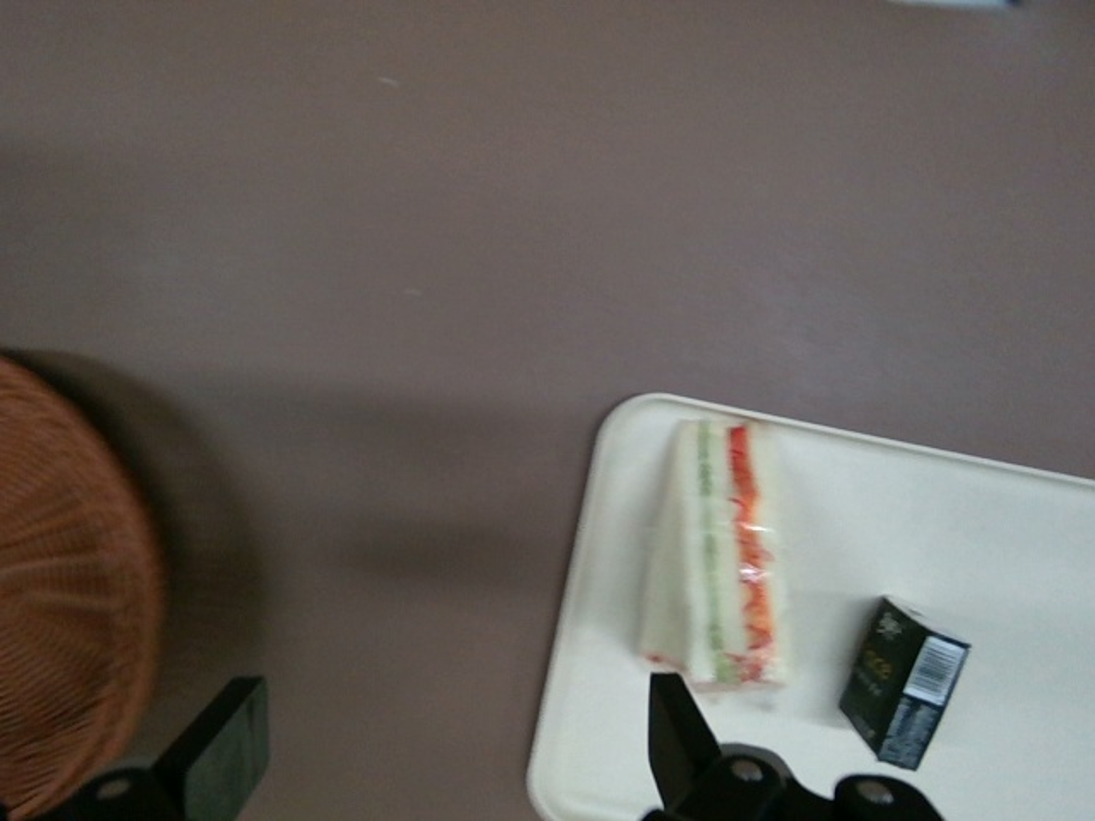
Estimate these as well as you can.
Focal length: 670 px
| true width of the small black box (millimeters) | 51 |
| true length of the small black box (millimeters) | 74 |
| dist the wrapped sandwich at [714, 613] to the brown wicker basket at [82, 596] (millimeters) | 361 |
